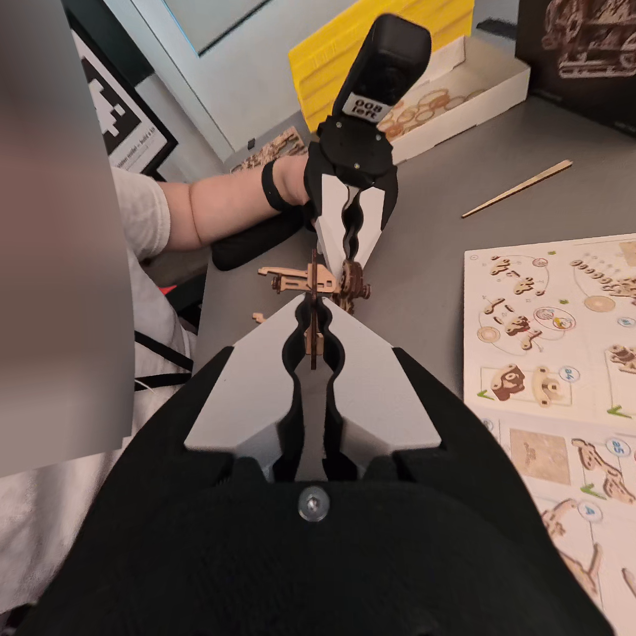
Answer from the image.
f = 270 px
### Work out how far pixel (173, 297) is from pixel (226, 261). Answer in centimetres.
Estimated: 33.6cm.

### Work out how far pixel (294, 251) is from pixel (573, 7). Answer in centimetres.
Estimated: 35.5cm.

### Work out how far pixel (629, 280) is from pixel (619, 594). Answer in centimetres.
Estimated: 18.7cm.

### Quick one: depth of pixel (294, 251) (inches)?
Estimated at 15.2in.

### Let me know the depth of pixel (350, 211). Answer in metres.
Approximately 0.268m.

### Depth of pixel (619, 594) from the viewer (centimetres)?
Depth: 13.2cm.

